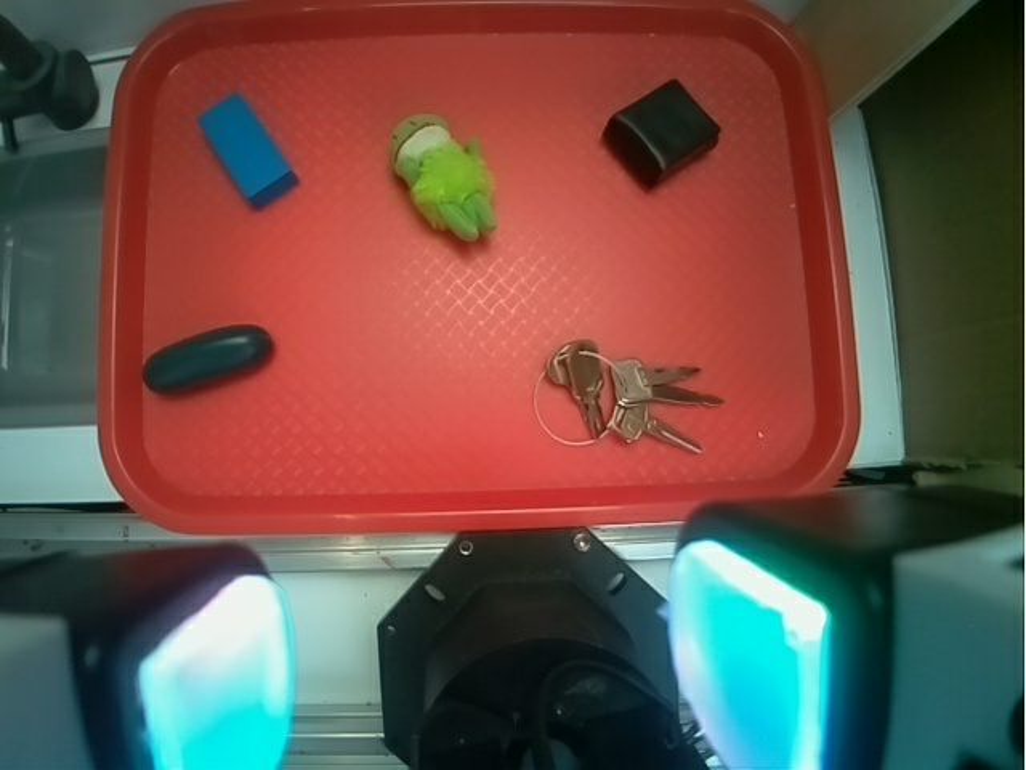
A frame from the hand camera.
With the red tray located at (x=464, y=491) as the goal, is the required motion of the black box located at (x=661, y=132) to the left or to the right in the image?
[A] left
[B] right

[A] left

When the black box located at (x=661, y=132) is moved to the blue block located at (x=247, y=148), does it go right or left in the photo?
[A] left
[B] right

[A] left

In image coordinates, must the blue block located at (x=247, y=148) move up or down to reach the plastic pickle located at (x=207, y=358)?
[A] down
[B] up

[A] down

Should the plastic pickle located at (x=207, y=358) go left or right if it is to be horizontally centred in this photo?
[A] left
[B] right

[B] right

